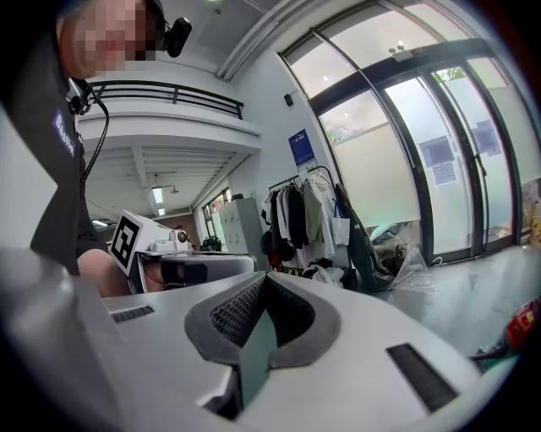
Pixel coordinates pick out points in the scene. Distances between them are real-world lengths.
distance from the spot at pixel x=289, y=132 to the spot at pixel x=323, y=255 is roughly 1.87 meters
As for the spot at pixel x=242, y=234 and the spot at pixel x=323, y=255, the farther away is the spot at pixel x=242, y=234.
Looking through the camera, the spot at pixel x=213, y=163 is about 2.78 meters away.
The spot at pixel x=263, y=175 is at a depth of 2.26 meters.
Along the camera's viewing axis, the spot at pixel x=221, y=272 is 0.14 meters out.
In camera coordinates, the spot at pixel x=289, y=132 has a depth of 1.72 meters.
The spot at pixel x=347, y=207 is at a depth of 1.16 meters.
